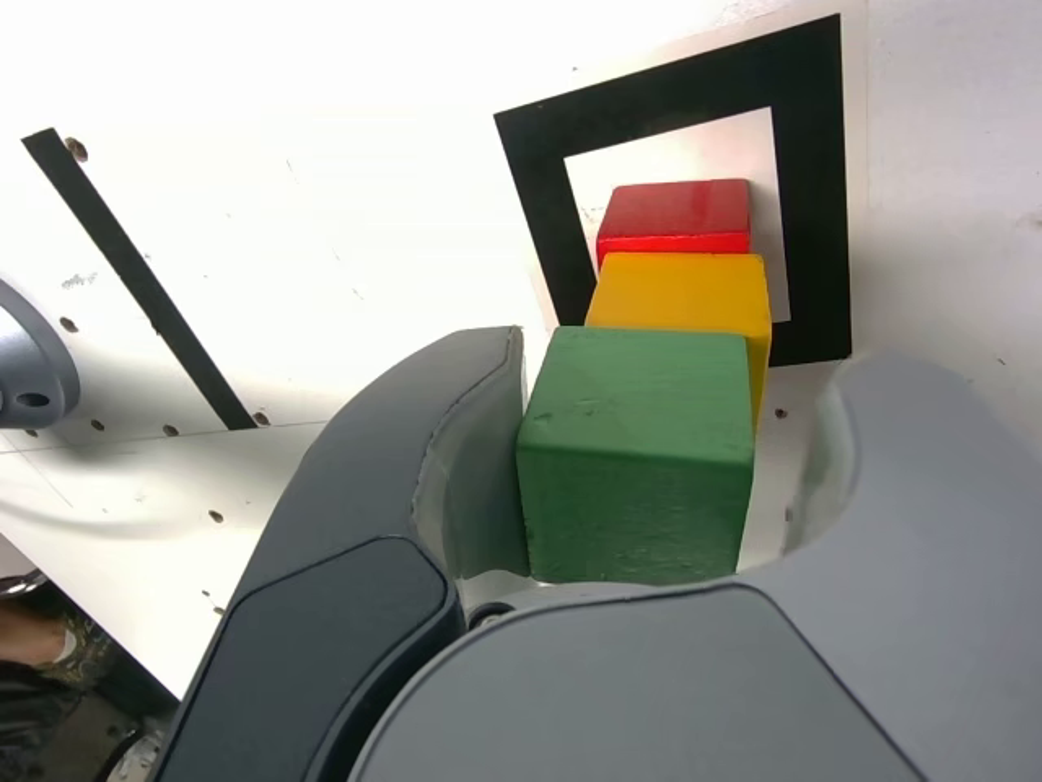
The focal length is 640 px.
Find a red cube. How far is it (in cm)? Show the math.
Position in the image: (663, 215)
Edge pixels: (600, 228), (748, 213)
Span in the image = sqrt((748 - 600)^2 + (228 - 213)^2) = 149 px
True span ≈ 3.9 cm
Distance from the camera = focal length * true span / span in the image = 640 * 3.9 / 149 = 16.8 cm
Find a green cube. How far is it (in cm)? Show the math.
Position in the image: (635, 439)
Edge pixels: (516, 453), (752, 460)
Span in the image = sqrt((752 - 516)^2 + (460 - 453)^2) = 236 px
True span ≈ 3.7 cm
Distance from the camera = focal length * true span / span in the image = 640 * 3.7 / 236 = 10.0 cm
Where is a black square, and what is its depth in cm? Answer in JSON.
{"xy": [787, 69], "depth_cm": 17.1}
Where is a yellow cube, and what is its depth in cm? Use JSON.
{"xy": [656, 292], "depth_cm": 15.3}
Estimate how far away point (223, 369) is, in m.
0.298
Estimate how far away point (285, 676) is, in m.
0.062
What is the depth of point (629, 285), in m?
0.158
